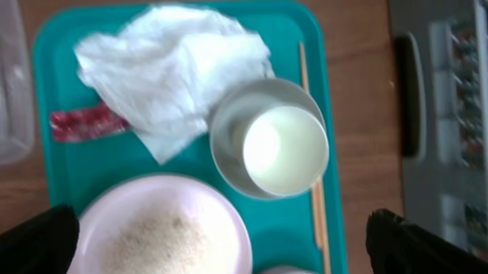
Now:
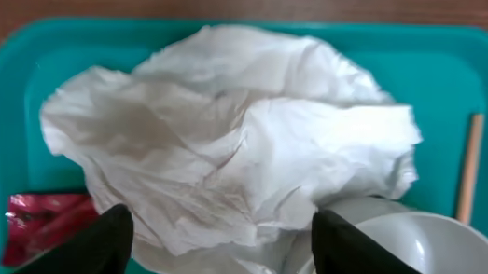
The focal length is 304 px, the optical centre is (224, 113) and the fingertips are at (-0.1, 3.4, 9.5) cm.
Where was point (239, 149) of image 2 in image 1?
[179, 60]
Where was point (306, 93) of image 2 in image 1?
[209, 34]
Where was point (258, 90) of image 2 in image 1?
[185, 33]
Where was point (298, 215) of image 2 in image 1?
[215, 96]
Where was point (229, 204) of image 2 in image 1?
[177, 88]
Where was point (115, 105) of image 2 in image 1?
[111, 50]
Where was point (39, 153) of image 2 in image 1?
[65, 88]
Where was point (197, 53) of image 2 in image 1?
[151, 20]
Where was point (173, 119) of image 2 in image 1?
[142, 54]
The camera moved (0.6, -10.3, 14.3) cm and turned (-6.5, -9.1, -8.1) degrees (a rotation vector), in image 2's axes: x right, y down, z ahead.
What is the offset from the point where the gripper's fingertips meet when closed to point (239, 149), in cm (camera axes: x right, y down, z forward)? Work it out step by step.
Match in image 1: (179, 60)
Lens distortion: small
Corrected for the turn = (179, 60) rotated by (6.5, 9.1, 8.1) degrees = (237, 22)
Parallax in y = 22 − 149 = -127 px
Pixels from centre = 22 − 113 = -91 px
Depth = (focal length × move down − pixels from centre × move ahead) / parallax = (304 × (-10.3) − (-91) × 14.3) / (-127) = (-3131.2 − (-1301.3)) / (-127) = -1829.9 / (-127) = 14.4 cm
Right of the camera = (x − centre x) × depth / focal length = (239 − 224) × 14.4 / 304 = 0.7 cm
Down from the camera = (y − centre y) × depth / focal length = (149 − 113) × 14.4 / 304 = 1.7 cm
From the fingertips = (right, down, depth) − fingertips = (0.7, 1.7, 14.4) − (-0.1, 3.4, 9.5) = (0.8, -1.7, 4.9) cm
If I closed now, would that point be between the fingertips? no
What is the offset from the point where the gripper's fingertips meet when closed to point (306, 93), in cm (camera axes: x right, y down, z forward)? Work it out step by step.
Match in image 1: (209, 34)
Lens distortion: small
Corrected for the turn = (209, 34) rotated by (6.5, 9.1, 8.1) degrees = (272, -3)
Parallax in y = -3 − 93 = -96 px
Pixels from centre = -3 − 113 = -116 px
Depth = (focal length × move down − pixels from centre × move ahead) / parallax = (304 × (-10.3) − (-116) × 14.3) / (-96) = (-3131.2 − (-1658.8)) / (-96) = -1472.4 / (-96) = 15.3 cm
Right of the camera = (x − centre x) × depth / focal length = (306 − 224) × 15.3 / 304 = 4.1 cm
Down from the camera = (y − centre y) × depth / focal length = (93 − 113) × 15.3 / 304 = -1.0 cm
From the fingertips = (right, down, depth) − fingertips = (4.1, -1.0, 15.3) − (-0.1, 3.4, 9.5) = (4.2, -4.4, 5.8) cm
If I closed now, would that point be between the fingertips? no
